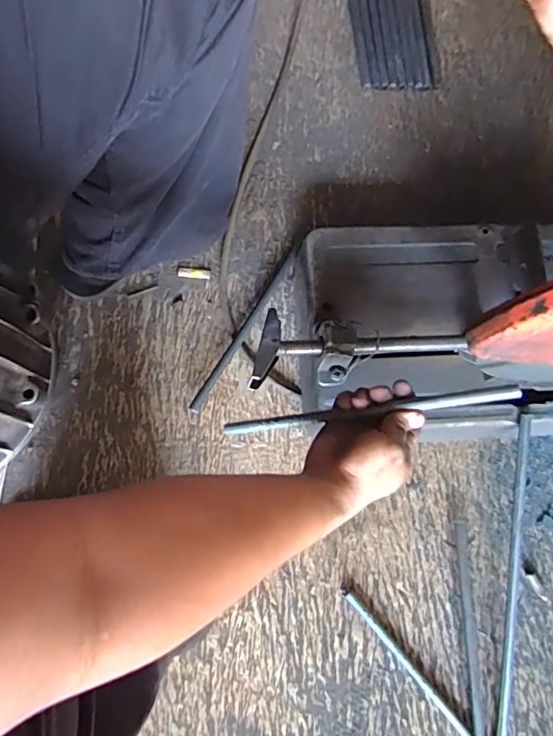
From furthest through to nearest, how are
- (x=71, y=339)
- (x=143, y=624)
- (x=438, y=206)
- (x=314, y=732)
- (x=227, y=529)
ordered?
1. (x=438, y=206)
2. (x=71, y=339)
3. (x=314, y=732)
4. (x=227, y=529)
5. (x=143, y=624)

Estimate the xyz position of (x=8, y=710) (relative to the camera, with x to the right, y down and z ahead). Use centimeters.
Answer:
(-10.4, 13.3, 19.1)

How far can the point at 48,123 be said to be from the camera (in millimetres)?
341

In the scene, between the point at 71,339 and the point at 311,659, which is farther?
the point at 71,339

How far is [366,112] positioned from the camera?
0.766 meters

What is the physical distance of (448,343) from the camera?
57.9 centimetres

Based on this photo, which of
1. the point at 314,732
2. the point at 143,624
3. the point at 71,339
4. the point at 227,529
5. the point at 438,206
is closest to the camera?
the point at 143,624

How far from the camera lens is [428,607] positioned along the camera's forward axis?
61.1cm

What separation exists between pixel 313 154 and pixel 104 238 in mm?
341

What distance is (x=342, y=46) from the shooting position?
0.787 m

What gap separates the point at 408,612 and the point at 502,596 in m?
0.115

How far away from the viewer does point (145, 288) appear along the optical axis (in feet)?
2.218

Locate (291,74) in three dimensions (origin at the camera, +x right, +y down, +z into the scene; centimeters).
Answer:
(2.1, -41.4, 77.1)

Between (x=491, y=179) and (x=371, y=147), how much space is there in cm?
17.3

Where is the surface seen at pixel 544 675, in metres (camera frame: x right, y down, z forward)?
(0.313, 0.361, 0.599)

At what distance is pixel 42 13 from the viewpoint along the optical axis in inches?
12.11

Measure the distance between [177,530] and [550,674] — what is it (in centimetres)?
55.7

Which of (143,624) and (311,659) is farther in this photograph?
(311,659)

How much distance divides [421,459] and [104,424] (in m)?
0.396

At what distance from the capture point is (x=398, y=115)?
76.6 centimetres

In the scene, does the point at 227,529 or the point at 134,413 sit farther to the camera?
the point at 134,413

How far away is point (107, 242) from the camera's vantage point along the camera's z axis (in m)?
0.554

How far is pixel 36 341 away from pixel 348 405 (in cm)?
38.2
